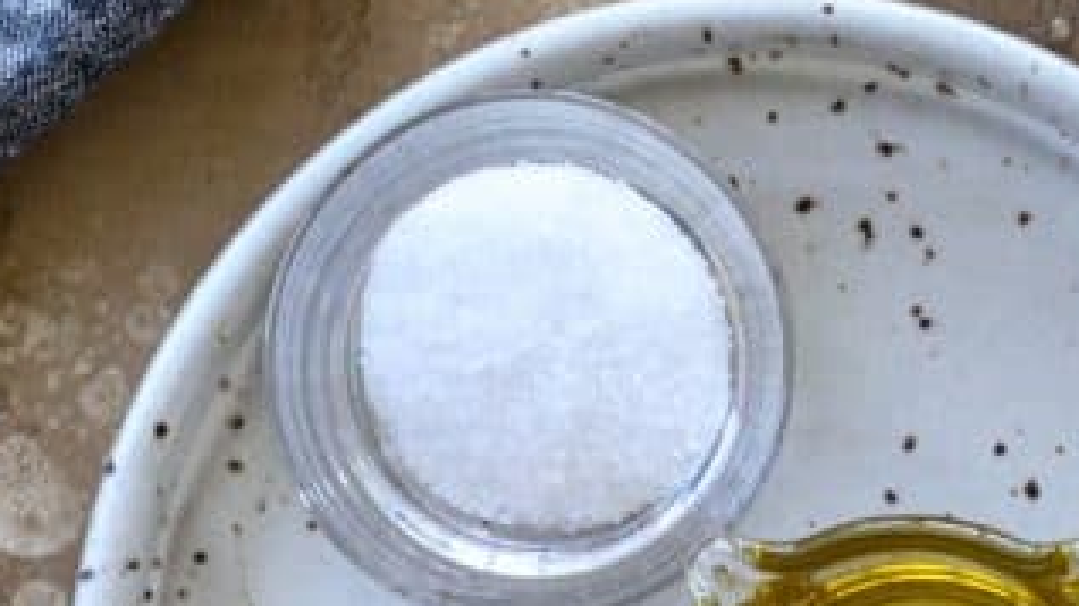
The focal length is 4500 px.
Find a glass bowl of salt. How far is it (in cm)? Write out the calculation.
Location: (525, 359)
Endpoints: (420, 597), (634, 117)
Apparent span = sqrt((634 - 420)**2 + (597 - 117)**2) = 526 px
Physical span ~ 6.8 cm
Depth = focal length * physical span / apparent span = 4500 * 6.8 / 526 = 58.2 cm
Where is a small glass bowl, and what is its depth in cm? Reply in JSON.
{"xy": [345, 413], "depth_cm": 58.2}
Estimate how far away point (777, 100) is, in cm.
60.1
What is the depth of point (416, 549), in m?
0.582
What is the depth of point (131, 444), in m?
0.589
